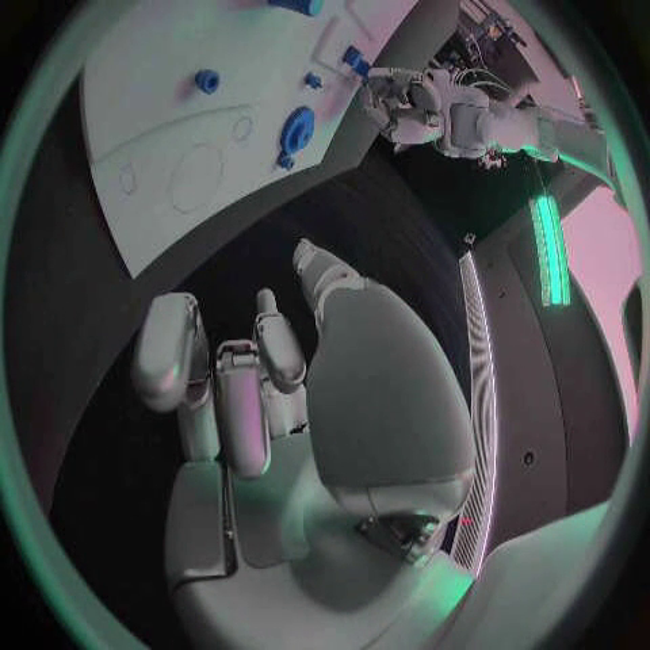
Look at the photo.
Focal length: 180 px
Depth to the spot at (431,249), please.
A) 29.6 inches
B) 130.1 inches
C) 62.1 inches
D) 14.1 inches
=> C
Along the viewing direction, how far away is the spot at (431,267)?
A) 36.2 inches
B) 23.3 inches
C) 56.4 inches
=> C
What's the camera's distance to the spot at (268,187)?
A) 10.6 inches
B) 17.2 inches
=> A
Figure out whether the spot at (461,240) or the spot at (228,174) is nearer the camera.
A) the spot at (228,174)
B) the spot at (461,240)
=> A
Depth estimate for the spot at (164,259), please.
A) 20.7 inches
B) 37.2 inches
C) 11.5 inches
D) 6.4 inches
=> D
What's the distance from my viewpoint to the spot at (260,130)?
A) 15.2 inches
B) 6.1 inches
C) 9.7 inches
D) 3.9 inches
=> B
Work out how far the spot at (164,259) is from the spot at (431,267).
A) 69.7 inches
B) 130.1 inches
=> A
